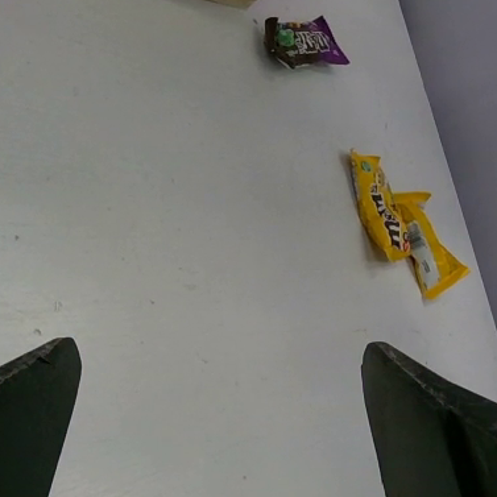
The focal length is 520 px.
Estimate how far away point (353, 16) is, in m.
0.681
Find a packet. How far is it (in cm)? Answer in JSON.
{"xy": [294, 44], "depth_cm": 50.8}
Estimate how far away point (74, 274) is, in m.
0.314
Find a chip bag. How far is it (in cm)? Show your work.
Position in the image: (438, 269)
Endpoints: (412, 193), (447, 288)
Apparent span = sqrt((447 - 412)**2 + (288 - 193)**2) = 101 px
True span ~ 12.0 cm
Depth = focal length * true span / apparent span = 520 * 12.0 / 101 = 61.8 cm
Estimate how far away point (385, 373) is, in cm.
12.7
